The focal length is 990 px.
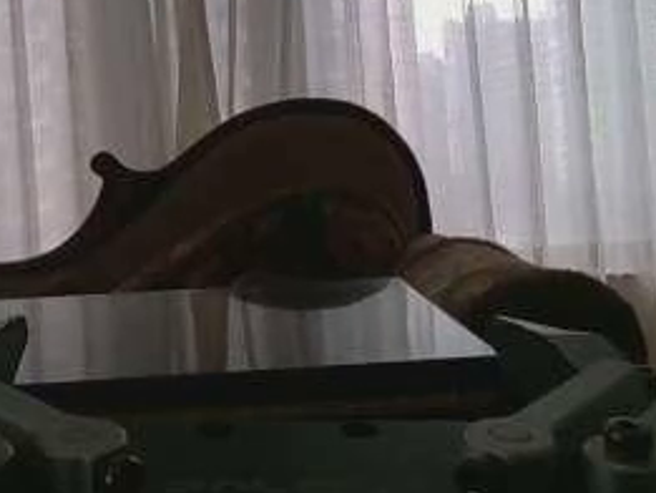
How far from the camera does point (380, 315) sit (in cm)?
106.0

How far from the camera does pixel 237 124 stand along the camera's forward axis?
8.009 ft

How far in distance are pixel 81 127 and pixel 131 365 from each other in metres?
2.19

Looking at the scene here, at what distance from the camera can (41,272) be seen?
2.39 meters

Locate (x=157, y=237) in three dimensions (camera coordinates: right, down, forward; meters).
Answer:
(-0.413, -0.022, 2.364)

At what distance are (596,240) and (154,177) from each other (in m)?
1.49

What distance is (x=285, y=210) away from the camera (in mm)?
2210

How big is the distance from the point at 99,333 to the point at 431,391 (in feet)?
1.21

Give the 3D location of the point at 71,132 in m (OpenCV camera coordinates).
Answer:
(-0.787, -0.349, 2.944)

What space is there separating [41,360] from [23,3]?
2248 mm

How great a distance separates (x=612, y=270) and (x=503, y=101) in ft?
2.04

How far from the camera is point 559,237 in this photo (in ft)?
10.47

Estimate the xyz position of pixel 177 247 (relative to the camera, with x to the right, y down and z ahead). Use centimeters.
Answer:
(-34.8, 0.1, 226.0)

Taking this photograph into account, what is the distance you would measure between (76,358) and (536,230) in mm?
2427

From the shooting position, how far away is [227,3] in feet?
9.78

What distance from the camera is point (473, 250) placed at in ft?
6.87

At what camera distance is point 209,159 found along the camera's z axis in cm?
241.4

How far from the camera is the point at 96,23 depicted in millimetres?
2922
